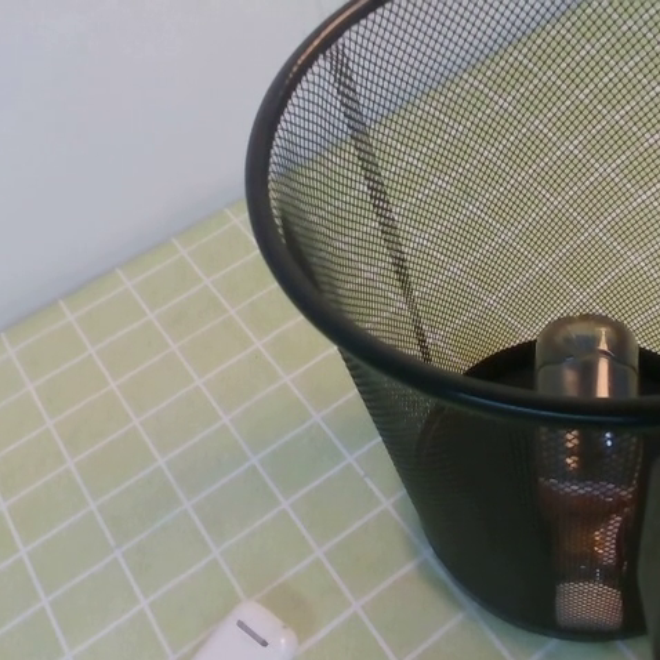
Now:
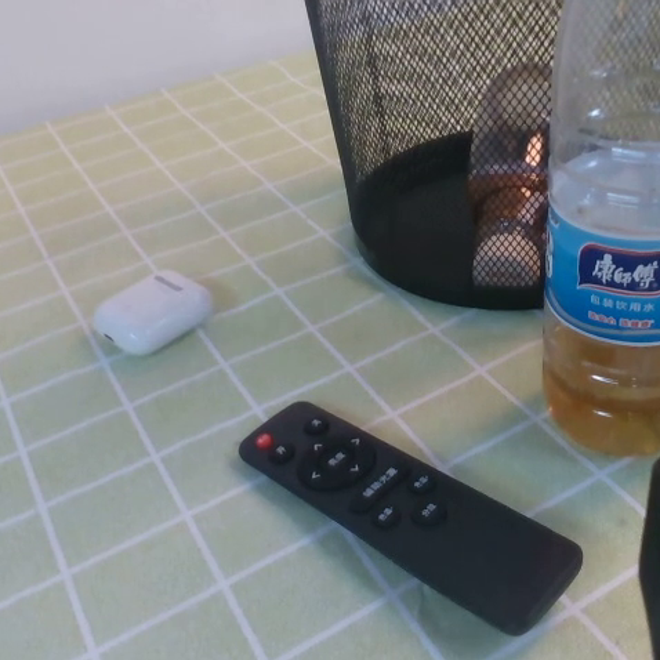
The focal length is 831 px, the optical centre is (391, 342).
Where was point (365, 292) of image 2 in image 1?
[443, 608]
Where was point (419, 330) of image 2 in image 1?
out of view
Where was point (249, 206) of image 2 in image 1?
[302, 455]
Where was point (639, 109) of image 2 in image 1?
out of view
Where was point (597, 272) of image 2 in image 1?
out of view
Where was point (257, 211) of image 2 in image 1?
[313, 466]
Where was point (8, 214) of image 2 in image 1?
[59, 471]
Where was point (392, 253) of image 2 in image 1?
[469, 578]
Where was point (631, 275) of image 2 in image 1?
out of view
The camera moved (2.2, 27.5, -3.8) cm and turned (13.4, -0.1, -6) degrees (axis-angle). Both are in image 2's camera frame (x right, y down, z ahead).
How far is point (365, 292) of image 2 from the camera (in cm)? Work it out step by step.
Match in image 1: (443, 608)
Lens distortion: small
Without the rotation = (443, 608) rotated by (-13.4, 0.1, 6) degrees = (408, 849)
Disparity in y = 849 − 292 = 557 px
Pixels from centre = 849 − 342 = 507 px
Depth = (focal length × move down − pixels from centre × move ahead) ÷ disparity = (831 × 27.5 − 507 × (-3.8)) ÷ 557 = (22852.5 − (-1926.6)) ÷ 557 = 24779.1 ÷ 557 = 44.5 cm
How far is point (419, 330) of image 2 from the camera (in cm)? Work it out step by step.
Match in image 1: out of view, so can't triangulate
Estimated depth ≈ 41.6 cm
